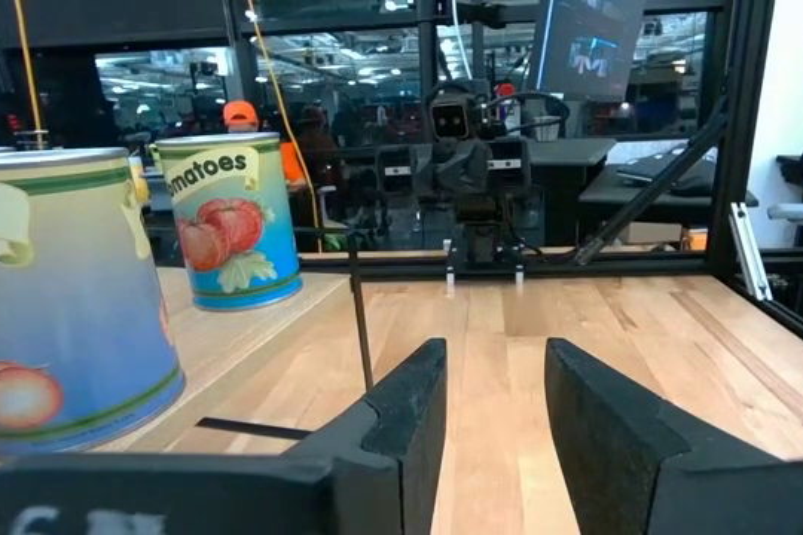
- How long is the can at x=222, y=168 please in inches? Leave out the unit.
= 3.9
